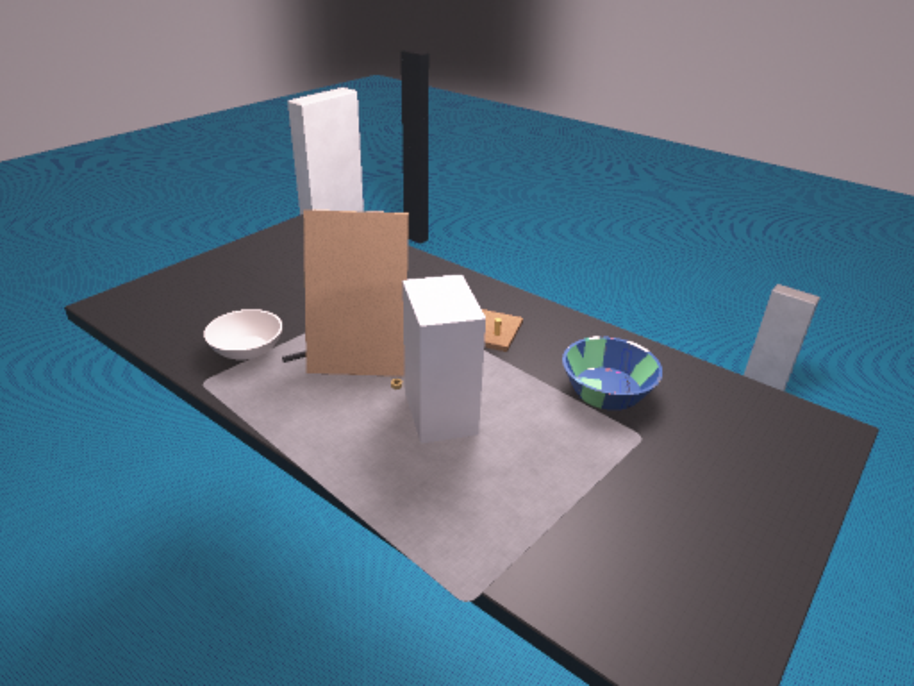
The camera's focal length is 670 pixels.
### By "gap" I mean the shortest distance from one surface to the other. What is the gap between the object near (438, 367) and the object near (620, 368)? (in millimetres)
145

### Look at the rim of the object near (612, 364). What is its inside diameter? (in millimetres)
134

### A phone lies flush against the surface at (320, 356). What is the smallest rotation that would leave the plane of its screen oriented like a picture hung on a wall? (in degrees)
22

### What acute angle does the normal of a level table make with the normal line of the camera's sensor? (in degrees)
56

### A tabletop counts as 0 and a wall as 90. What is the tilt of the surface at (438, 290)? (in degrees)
0

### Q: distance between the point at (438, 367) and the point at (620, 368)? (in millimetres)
344

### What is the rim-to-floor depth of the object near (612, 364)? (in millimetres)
41

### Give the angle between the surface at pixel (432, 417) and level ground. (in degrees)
90

